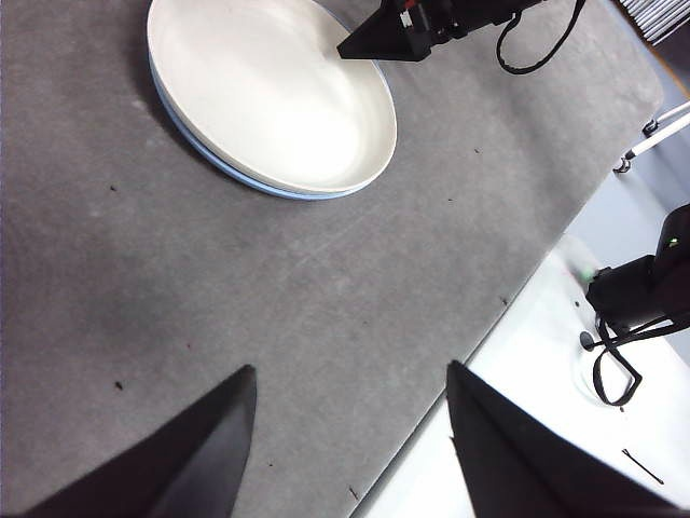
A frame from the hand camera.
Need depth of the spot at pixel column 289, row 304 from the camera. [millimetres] 341
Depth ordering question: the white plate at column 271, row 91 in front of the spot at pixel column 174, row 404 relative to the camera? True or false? false
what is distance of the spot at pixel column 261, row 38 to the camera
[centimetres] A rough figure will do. 41
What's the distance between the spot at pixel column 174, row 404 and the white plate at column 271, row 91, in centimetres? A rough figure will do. 25
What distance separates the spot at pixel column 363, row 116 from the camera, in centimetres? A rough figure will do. 43
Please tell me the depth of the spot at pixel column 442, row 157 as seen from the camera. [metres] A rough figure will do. 0.48
